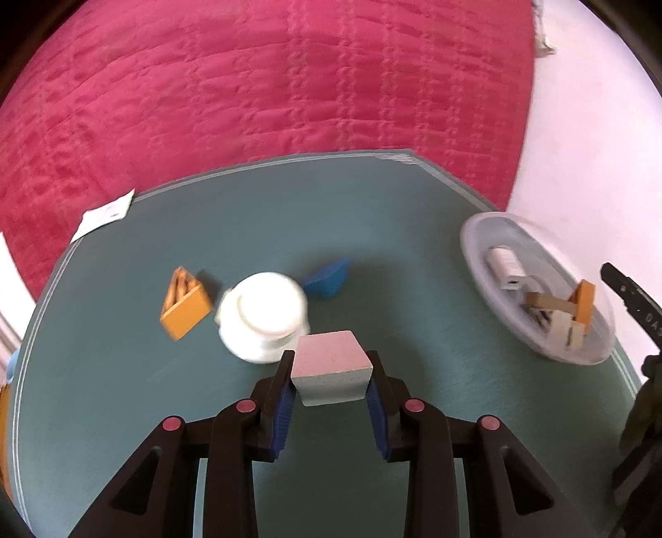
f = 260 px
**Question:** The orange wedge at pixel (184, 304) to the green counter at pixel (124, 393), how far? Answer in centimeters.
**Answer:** Straight line: 9 centimeters.

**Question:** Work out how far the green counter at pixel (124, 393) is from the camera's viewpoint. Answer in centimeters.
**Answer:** Looks like 14 centimeters.

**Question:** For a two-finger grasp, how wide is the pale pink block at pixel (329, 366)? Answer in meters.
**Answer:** It measures about 0.03 meters.

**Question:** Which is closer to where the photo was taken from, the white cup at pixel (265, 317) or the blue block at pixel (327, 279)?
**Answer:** The white cup is closest.

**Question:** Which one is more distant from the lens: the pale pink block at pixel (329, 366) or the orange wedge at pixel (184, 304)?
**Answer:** The orange wedge lies farther out.

